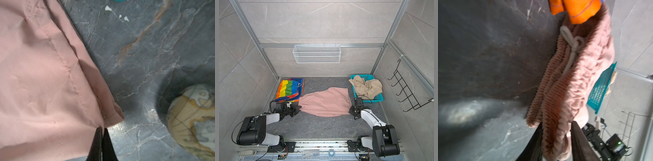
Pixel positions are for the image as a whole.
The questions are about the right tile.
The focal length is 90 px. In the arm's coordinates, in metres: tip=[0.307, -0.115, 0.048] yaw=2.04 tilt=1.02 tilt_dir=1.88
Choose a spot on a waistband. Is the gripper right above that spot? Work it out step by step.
Waistband: pixel (552, 89)
Where the gripper would land: (537, 115)
Gap right in the picture ≈ 0.015 m
Gap up in the picture ≈ 0.033 m
Picture right, in the arm's axes = (cos(yaw), sin(yaw)) = (cos(2.04), sin(2.04)) = (-0.452, 0.892)
Picture up, in the arm's axes = (-sin(yaw), cos(yaw)) = (-0.892, -0.452)
Move = gap right * picture right + gap up * picture up = 0.015 * (-0.452, 0.892) + 0.033 * (-0.892, -0.452) = (-0.036, -0.002) m
Goal = tip + move = (0.307, -0.115) + (-0.036, -0.002) = (0.271, -0.117) m
Distance to move = sqrt((-0.036)^2 + (-0.002)^2) = 0.036 m
Lined up (within 0.02 m)? 0.036 >= 0.02, so no
